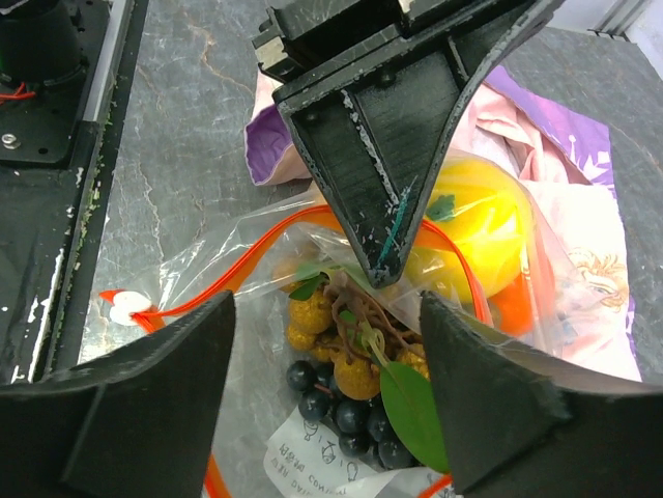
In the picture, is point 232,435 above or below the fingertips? below
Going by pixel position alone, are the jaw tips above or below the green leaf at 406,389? above
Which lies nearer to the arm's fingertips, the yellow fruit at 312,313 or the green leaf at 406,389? the green leaf
